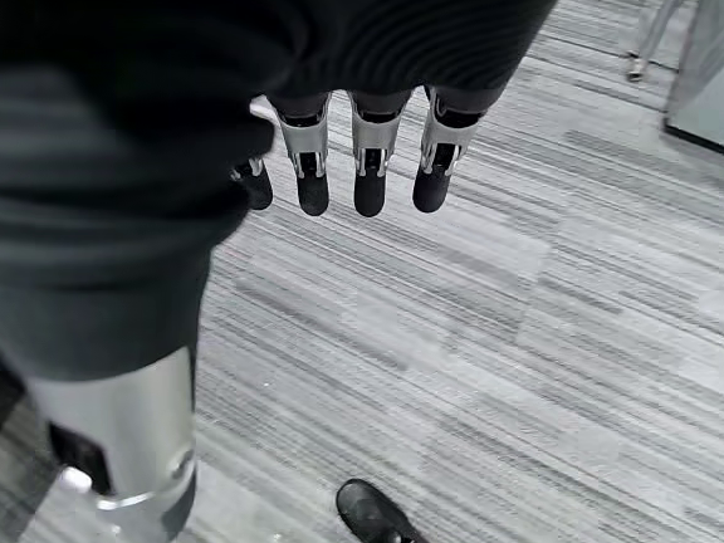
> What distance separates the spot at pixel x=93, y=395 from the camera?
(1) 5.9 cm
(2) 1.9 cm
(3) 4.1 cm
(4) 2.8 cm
(1) 5.9 cm
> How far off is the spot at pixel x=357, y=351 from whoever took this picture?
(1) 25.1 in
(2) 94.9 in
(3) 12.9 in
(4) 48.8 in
(1) 25.1 in
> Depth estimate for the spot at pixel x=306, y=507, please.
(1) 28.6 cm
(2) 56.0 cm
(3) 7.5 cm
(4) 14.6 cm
(2) 56.0 cm
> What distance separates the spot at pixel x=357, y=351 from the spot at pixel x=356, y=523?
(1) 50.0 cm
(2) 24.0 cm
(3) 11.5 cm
(2) 24.0 cm
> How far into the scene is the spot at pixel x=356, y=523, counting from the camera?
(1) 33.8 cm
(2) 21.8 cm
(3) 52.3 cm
(3) 52.3 cm
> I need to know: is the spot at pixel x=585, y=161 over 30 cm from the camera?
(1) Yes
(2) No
(1) Yes
